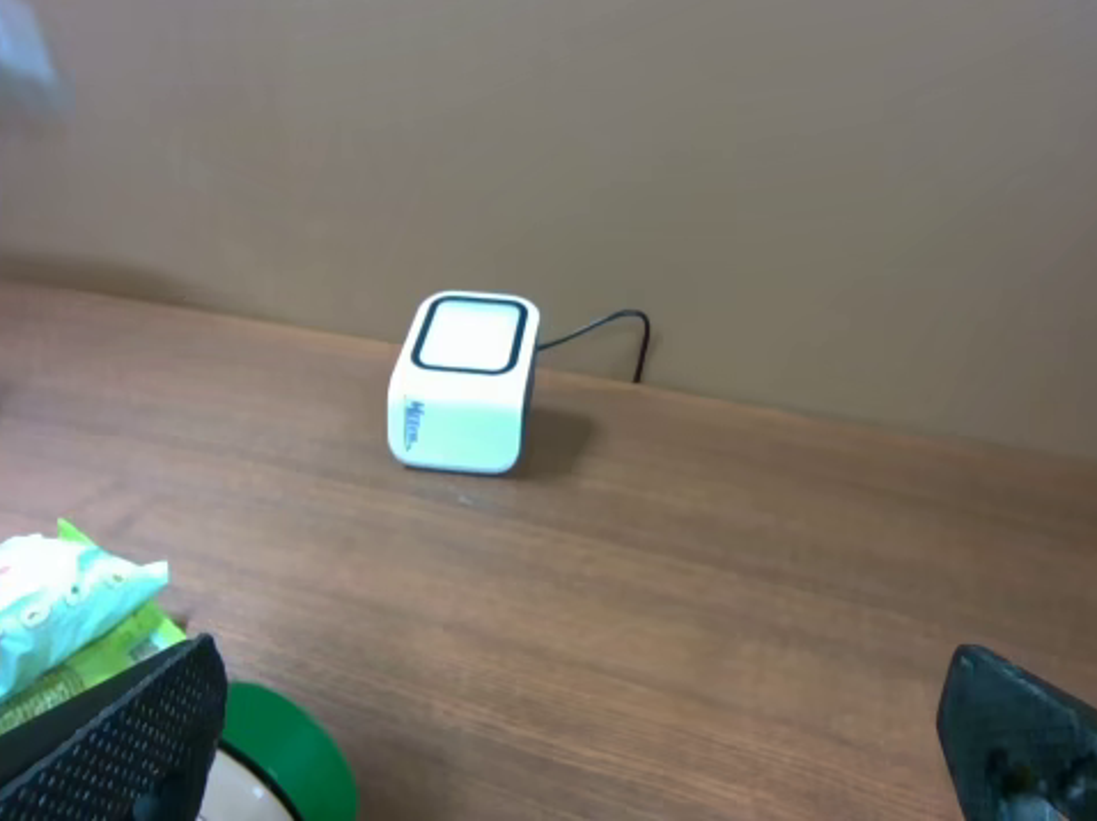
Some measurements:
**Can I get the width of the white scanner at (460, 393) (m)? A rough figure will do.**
About 0.09m

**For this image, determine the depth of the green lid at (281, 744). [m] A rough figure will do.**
About 0.23m

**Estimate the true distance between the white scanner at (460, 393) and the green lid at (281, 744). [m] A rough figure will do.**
About 0.28m

